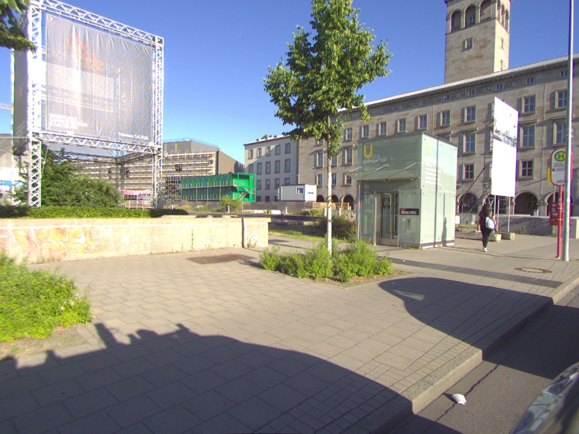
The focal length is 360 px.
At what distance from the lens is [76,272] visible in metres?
6.55

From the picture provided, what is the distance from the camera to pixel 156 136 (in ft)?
55.1

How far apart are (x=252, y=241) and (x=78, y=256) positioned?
5.14 meters

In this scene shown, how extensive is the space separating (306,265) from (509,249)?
1065 centimetres

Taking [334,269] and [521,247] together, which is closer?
[334,269]

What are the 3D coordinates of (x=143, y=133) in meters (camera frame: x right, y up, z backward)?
(-6.50, 3.60, -15.56)

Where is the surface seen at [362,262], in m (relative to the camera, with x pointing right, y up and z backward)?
(1.53, -0.92, -7.77)

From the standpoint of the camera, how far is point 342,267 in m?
7.42

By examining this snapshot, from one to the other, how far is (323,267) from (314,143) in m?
70.4

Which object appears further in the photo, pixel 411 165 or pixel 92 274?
pixel 411 165

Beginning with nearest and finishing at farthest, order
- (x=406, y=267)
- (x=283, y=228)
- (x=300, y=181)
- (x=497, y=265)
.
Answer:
(x=406, y=267), (x=497, y=265), (x=283, y=228), (x=300, y=181)

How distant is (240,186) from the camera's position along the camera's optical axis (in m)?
74.4

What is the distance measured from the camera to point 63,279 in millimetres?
5978

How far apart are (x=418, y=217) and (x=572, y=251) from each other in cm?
542

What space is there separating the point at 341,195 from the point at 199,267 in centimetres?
6485

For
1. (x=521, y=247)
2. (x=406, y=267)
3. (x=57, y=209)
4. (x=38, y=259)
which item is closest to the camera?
(x=38, y=259)

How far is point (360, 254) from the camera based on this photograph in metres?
7.75

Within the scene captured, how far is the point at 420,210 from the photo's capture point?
44.7 ft

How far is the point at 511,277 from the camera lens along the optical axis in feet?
26.3

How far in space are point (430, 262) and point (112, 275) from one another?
25.7 ft

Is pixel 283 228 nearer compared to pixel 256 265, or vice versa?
pixel 256 265

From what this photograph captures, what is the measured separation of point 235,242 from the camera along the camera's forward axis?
11.2 meters

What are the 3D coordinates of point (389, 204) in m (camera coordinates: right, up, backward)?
(4.31, 0.53, -15.87)
